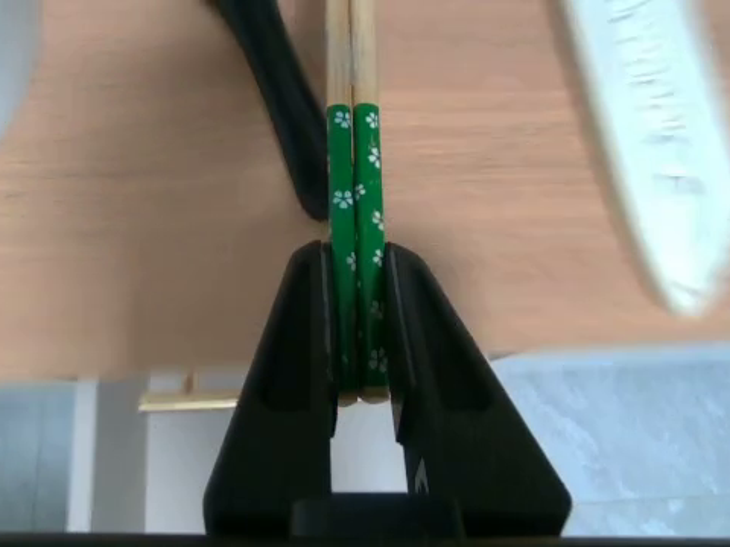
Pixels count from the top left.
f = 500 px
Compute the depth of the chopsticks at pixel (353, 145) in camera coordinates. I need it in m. Approximately 0.140 m
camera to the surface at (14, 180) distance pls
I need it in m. Approximately 0.187 m
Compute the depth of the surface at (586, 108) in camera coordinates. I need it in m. Approximately 0.230 m
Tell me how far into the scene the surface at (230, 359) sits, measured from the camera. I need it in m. Approximately 0.187 m
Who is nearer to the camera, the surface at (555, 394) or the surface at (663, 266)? The surface at (663, 266)
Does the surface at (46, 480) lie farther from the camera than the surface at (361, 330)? Yes
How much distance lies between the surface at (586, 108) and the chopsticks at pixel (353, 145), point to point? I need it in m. Approximately 0.140 m
